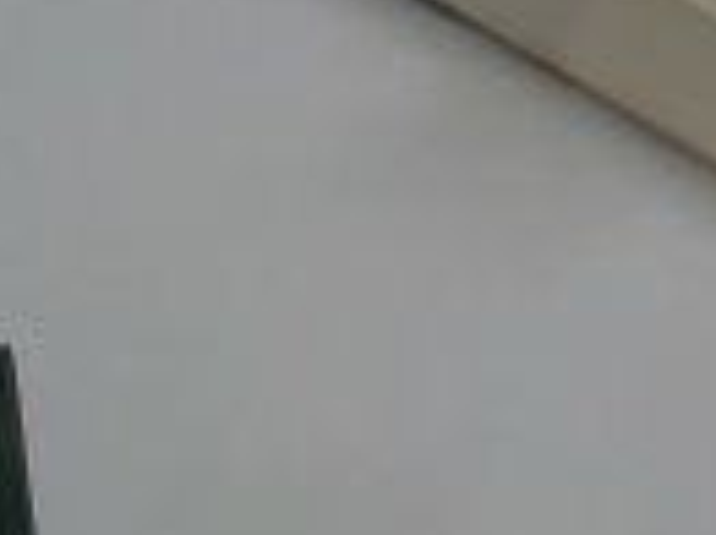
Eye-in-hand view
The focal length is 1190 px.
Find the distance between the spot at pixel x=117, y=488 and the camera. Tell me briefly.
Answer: Estimated at 23.9 cm.
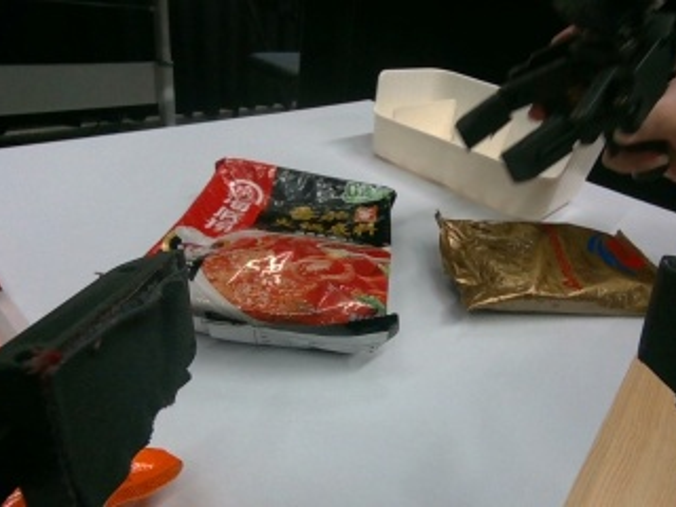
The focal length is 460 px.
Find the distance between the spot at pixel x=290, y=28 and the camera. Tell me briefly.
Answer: Estimated at 266.4 cm.
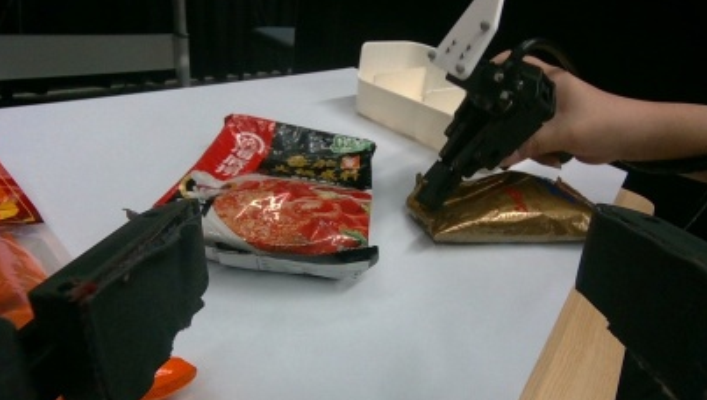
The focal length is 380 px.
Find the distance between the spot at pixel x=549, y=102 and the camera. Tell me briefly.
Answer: Estimated at 28.0 cm.
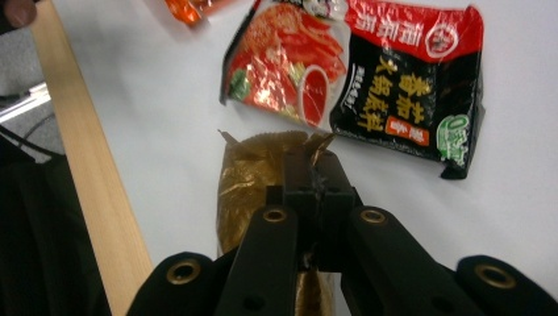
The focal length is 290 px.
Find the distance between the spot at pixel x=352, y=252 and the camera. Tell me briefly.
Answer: Estimated at 7.4 cm.
